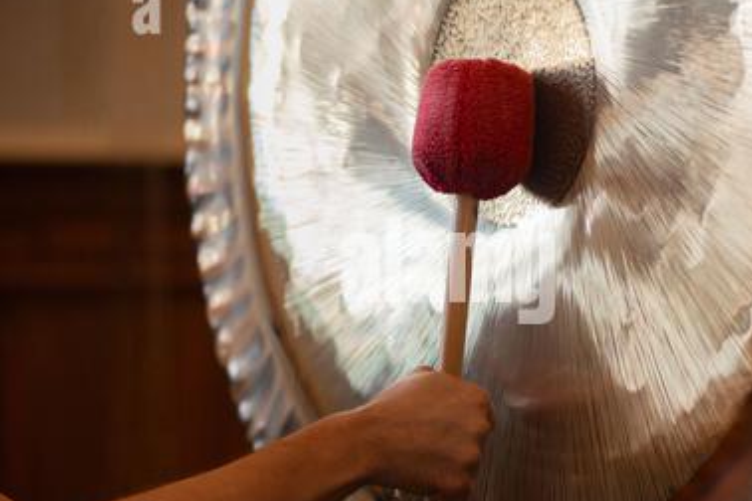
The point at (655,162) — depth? 4.6 ft
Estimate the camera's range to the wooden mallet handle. 5.1 ft
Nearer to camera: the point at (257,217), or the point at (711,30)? the point at (711,30)
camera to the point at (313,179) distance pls 6.0 ft
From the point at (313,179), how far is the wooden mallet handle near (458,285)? 1.0 ft
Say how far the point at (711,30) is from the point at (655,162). 0.3 ft
